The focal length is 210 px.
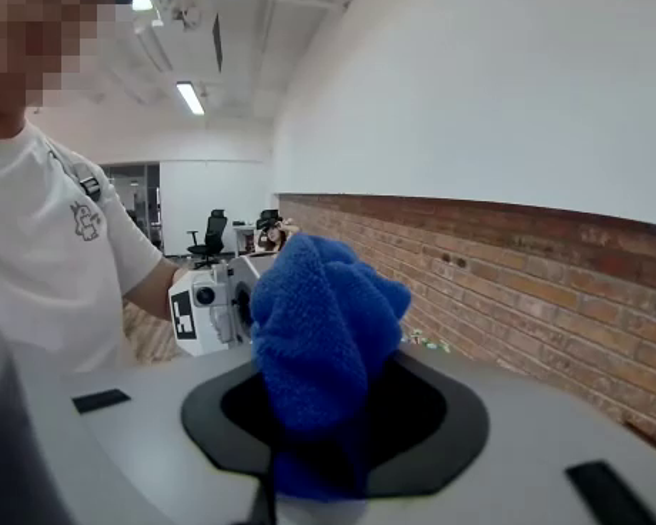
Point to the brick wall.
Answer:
(556, 256)

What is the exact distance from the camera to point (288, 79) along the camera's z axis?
8.198 ft

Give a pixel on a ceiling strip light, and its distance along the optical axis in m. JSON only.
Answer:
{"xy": [187, 96], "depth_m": 2.391}

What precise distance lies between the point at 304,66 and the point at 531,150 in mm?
2660

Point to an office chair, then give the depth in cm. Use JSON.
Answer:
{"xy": [214, 230], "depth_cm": 401.7}

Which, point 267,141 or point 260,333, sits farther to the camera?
point 267,141

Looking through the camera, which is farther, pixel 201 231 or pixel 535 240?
pixel 201 231

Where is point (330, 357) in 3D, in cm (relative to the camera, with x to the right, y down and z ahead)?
(0.0, 3.3, 7.3)

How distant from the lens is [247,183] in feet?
14.228

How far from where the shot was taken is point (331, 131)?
1344 millimetres

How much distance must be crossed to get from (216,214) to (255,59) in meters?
2.937

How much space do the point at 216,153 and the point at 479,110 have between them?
489.1 centimetres

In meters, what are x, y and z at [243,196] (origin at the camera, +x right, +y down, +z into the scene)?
(-1.851, -1.396, 4.374)

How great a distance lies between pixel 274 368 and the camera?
73 mm

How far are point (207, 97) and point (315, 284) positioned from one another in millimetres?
4501

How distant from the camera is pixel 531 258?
46.8 centimetres

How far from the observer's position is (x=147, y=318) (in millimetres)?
2290

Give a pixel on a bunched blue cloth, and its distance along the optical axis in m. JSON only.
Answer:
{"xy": [321, 328], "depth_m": 0.074}

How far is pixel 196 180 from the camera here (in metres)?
4.008

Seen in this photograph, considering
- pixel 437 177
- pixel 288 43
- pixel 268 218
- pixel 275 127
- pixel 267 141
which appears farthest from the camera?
pixel 267 141

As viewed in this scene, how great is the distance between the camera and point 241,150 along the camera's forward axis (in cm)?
410.0
